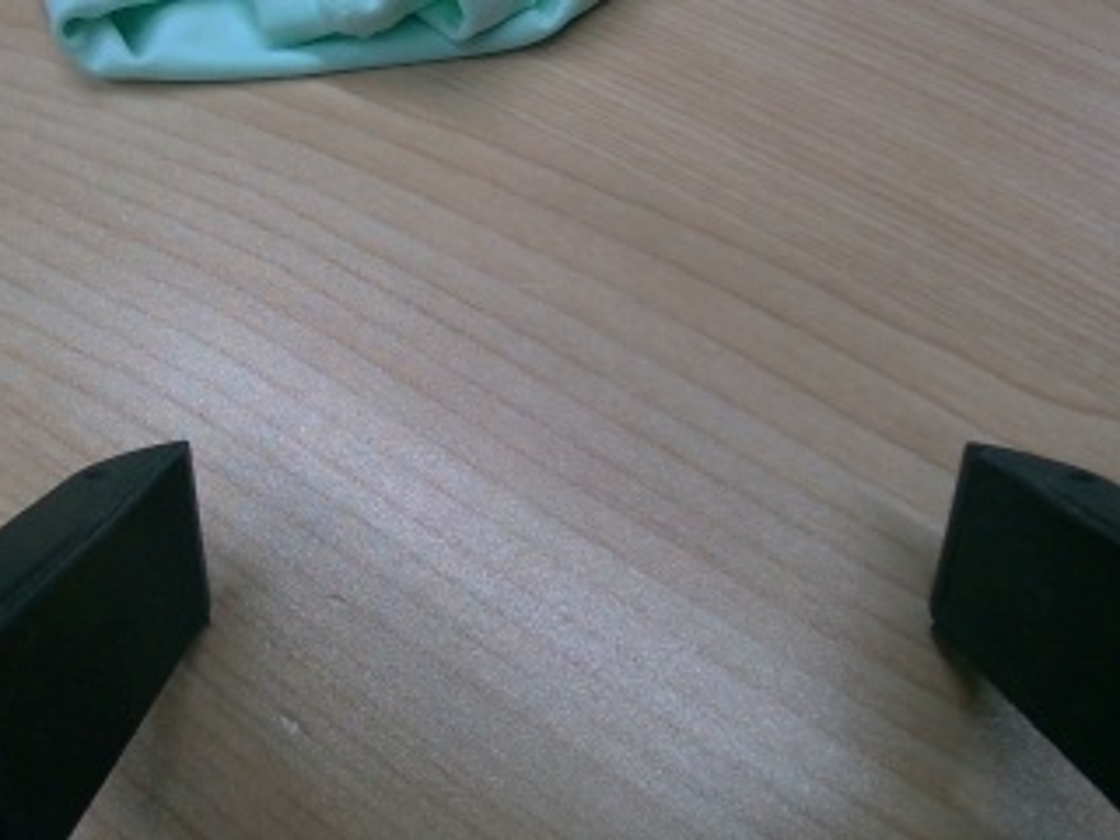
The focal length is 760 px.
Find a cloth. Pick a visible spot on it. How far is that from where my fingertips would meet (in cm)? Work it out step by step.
Where the fingertips would meet: pixel (559, 463), depth ≈ 11.2 cm
Cloth: pixel (131, 40), depth ≈ 14.6 cm
Forward = object depth - fingertip depth = 14.6 - 11.2 = 3.4 cm
Right of the fingertips ≈ -8.0 cm
Down from the fingertips ≈ -8.0 cm
Distance = √(forward² + right² + down²) = √(3.4² + (-8.0)² + (-8.0)²) = 11.8 cm
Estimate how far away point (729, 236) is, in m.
0.130
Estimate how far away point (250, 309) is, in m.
0.126
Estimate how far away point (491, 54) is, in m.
0.151
